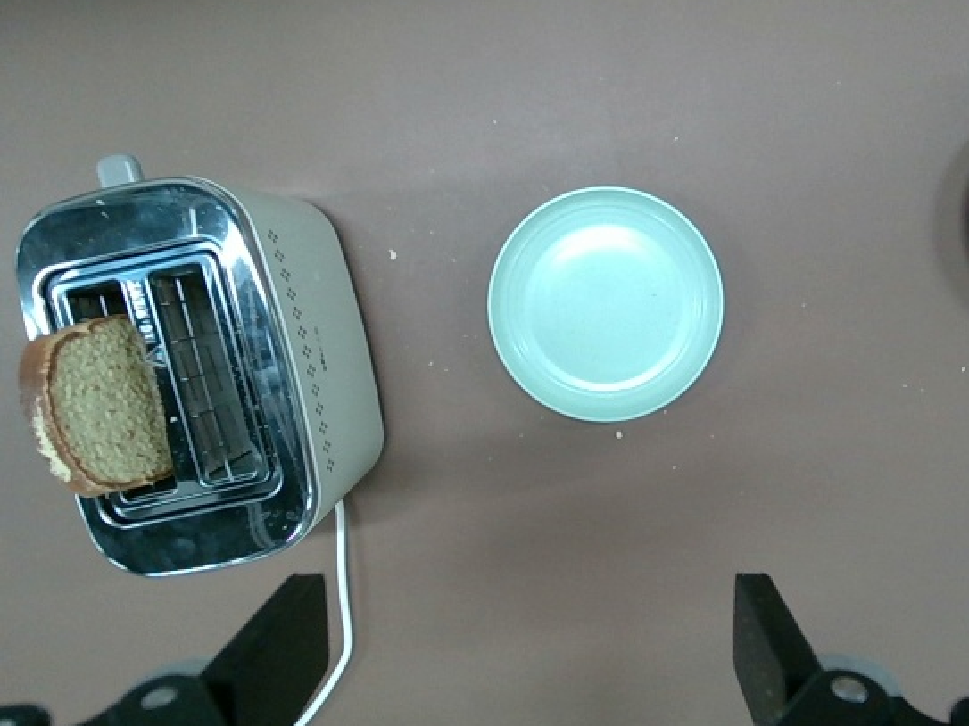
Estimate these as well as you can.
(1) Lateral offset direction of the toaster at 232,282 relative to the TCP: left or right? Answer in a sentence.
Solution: From the hand's current position, the toaster is to the left.
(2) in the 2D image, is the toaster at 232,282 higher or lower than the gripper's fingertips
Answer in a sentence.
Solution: The toaster at 232,282 is higher in the 2D image.
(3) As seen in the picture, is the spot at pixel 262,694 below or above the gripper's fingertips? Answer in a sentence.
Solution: In the picture, the spot at pixel 262,694 is below the gripper's fingertips.
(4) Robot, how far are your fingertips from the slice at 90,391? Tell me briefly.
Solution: Measured from the fingertips, the slice at 90,391 is 367mm away.
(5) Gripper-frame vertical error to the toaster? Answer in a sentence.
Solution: Seen from the wrist camera, the toaster sits off the gripper axis vertically, at 66mm up.
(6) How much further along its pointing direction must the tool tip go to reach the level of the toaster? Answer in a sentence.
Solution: Along where the gripper points, the separation between its tips and the toaster is 264mm.
